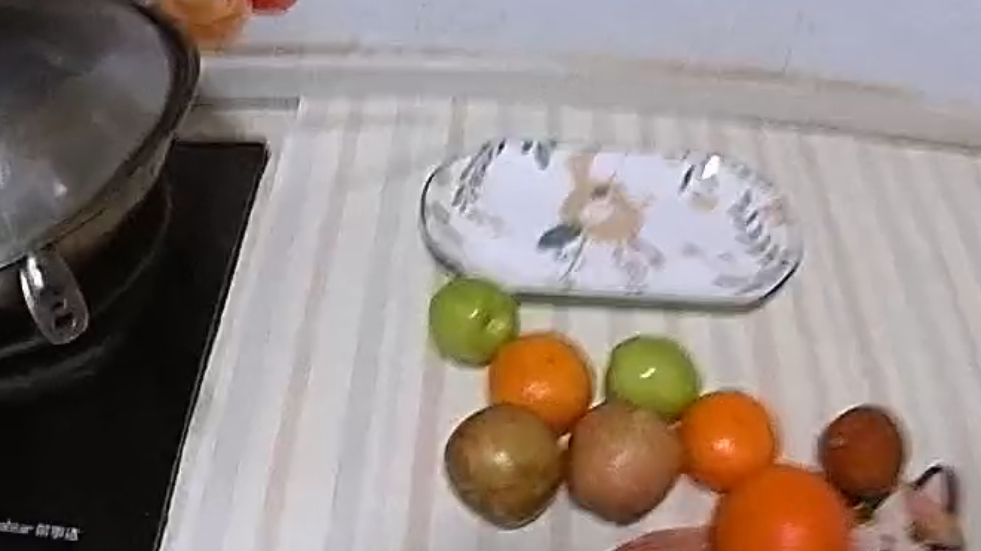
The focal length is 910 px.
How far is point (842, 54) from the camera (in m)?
0.694
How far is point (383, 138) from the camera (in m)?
0.735
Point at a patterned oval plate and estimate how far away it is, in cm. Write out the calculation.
Position in the image: (546, 220)
Opposite edges: (422, 208), (795, 238)
Size in the image = sqrt((795 - 422)^2 + (238 - 208)^2) = 374 px
Actual size: about 27.8 cm
Depth = focal length * actual size / size in the image = 910 * 27.8 / 374 = 67.6 cm
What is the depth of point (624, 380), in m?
0.528
